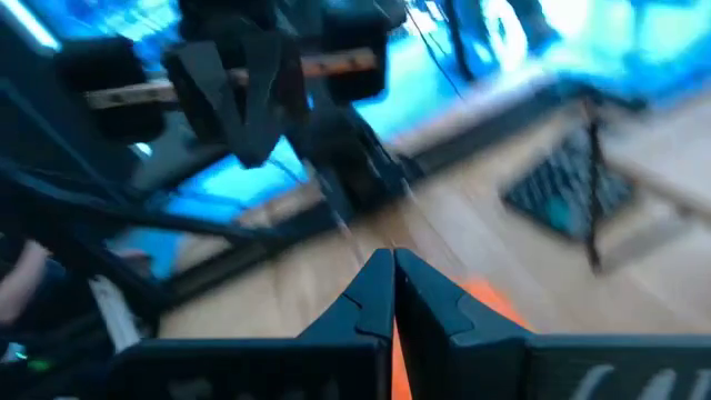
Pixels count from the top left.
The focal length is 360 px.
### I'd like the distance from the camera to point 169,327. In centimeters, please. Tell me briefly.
The distance between the lens and point 169,327 is 50.0 cm.

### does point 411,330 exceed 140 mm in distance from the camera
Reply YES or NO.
NO

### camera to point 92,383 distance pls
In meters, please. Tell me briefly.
Seen from the camera, point 92,383 lies at a depth of 0.503 m.

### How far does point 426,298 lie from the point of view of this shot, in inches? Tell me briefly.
Point 426,298 lies at roughly 2.9 in from the camera.

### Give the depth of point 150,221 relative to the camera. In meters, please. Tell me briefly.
From the lens, point 150,221 is about 0.441 m away.

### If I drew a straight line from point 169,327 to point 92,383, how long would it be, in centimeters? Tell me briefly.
In the real scene, point 169,327 and point 92,383 are separated by 13.6 cm, point to point.

